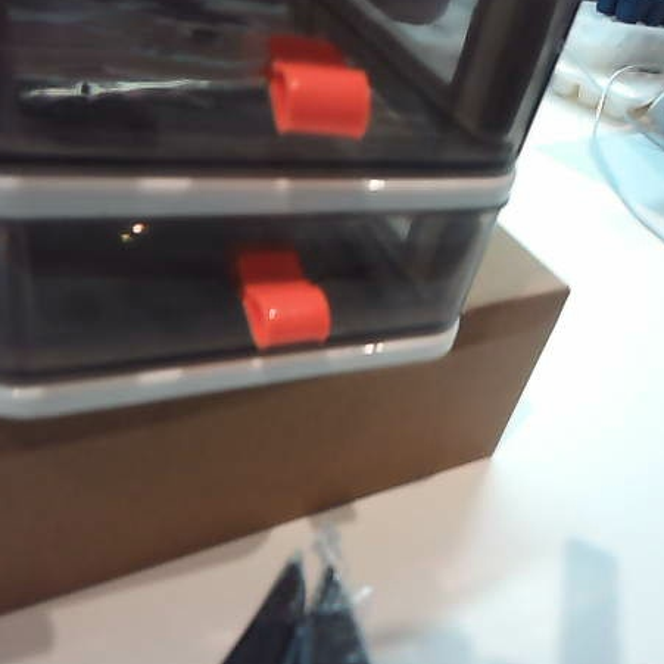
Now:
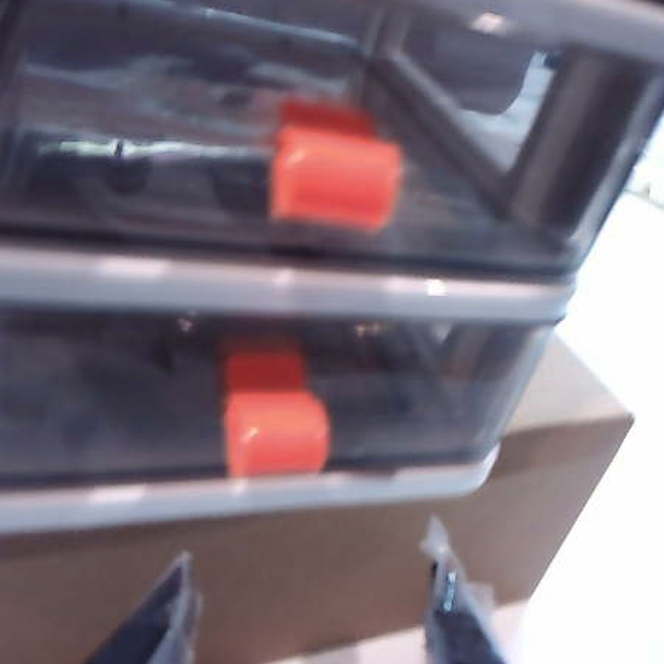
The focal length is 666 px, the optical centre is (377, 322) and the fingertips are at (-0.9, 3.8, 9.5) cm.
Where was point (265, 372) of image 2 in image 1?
[270, 266]
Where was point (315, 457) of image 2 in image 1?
[322, 331]
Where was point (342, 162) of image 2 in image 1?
[327, 86]
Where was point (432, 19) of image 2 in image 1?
out of view
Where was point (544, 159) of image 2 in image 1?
[478, 70]
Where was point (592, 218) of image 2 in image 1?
[522, 117]
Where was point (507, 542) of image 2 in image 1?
[470, 405]
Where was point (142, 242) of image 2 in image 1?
[166, 163]
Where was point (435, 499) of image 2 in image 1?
[412, 365]
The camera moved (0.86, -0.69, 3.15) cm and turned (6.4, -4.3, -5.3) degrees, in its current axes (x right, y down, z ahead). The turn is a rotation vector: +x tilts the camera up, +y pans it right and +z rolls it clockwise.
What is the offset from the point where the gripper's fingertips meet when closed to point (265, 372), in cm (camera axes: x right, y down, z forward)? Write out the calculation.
Same point in image 1: (270, 266)
Lens distortion: small
Without the rotation = (270, 266) rotated by (-6.4, 4.3, 5.3) degrees = (323, 333)
Shift in x = 323 − 265 = 58 px
Pixels from centre = 323 − 377 = -54 px
Depth = (focal length × move right − pixels from centre × move ahead) ÷ shift = (666 × 0.86 − (-54) × 3.15) ÷ 58 = (572.76 − (-170.1)) ÷ 58 = 742.86 ÷ 58 = 12.8 cm
Right of the camera = (x − centre x) × depth ÷ focal length = (265 − 377) × 12.8 ÷ 666 = -2.2 cm
Down from the camera = (y − centre y) × depth ÷ focal length = (372 − 322) × 12.8 ÷ 666 = 1.0 cm
From the fingertips = (right, down, depth) − fingertips = (-2.2, 1.0, 12.8) − (-0.9, 3.8, 9.5) = (-1.3, -2.8, 3.3) cm
Between the fingers? no
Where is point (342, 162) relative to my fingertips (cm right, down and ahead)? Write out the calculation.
Same point in image 1: (327, 86)
Lens distortion: small
Without the rotation = (327, 86) rotated by (-6.4, 4.3, 5.3) degrees = (396, 166)
Shift in x = 396 − 342 = 54 px
Pixels from centre = 396 − 377 = 19 px
Depth = (focal length × move right − pixels from centre × move ahead) ÷ shift = (666 × 0.86 − 19 × 3.15) ÷ 54 = (572.76 − 59.85) ÷ 54 = 512.91 ÷ 54 = 9.5 cm
Right of the camera = (x − centre x) × depth ÷ focal length = (342 − 377) × 9.5 ÷ 666 = -0.5 cm
Down from the camera = (y − centre y) × depth ÷ focal length = (162 − 322) × 9.5 ÷ 666 = -2.3 cm
From the fingertips = (right, down, depth) − fingertips = (-0.5, -2.3, 9.5) − (-0.9, 3.8, 9.5) = (0.4, -6.1, 0.0) cm
Between the fingers? no
